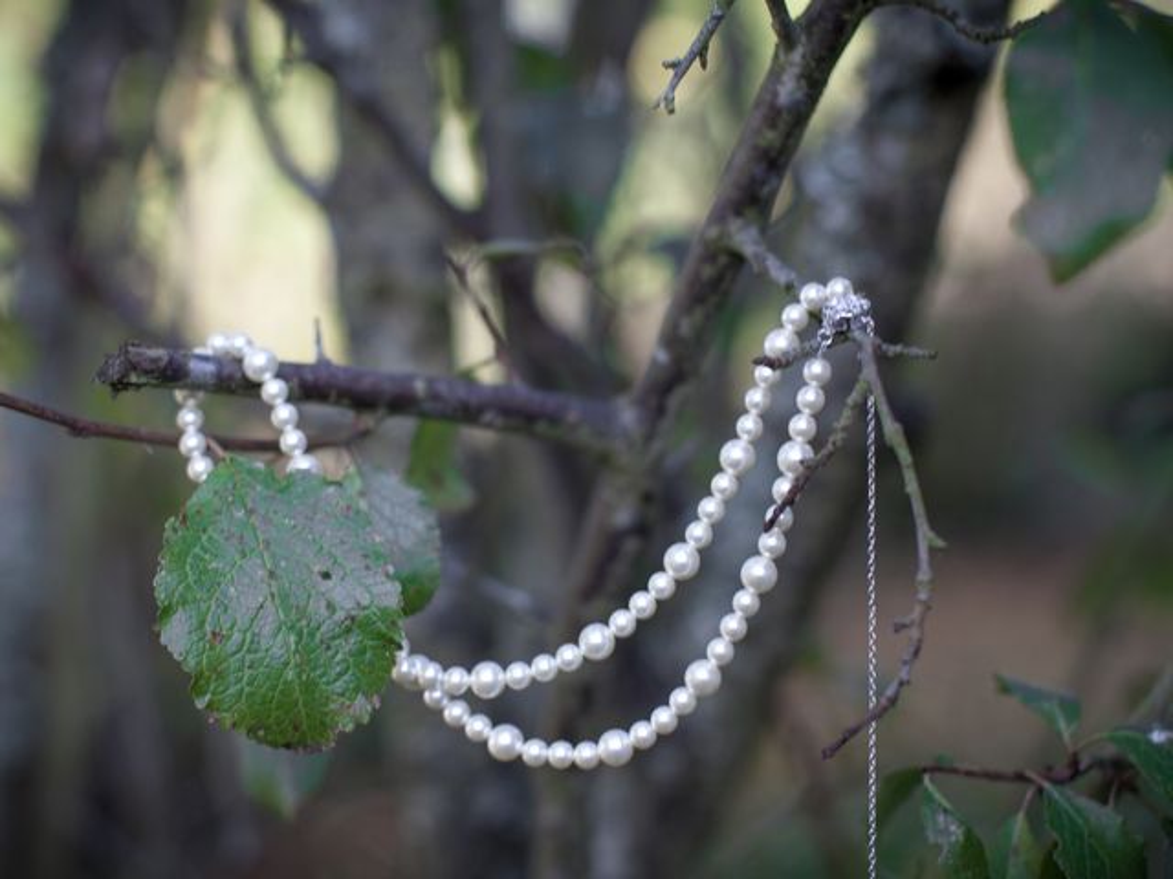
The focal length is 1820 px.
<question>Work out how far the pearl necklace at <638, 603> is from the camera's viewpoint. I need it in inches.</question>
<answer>Its depth is about 17.8 inches.</answer>
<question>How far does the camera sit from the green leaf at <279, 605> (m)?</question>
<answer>About 0.400 metres.</answer>
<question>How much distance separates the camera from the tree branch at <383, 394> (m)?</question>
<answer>Looks like 0.442 metres.</answer>
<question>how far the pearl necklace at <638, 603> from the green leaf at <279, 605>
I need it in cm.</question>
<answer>Approximately 9.5 centimetres.</answer>
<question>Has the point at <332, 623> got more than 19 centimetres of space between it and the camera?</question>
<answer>Yes.</answer>
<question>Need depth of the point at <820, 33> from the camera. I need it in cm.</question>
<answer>The camera is 40.0 centimetres from the point at <820, 33>.</answer>
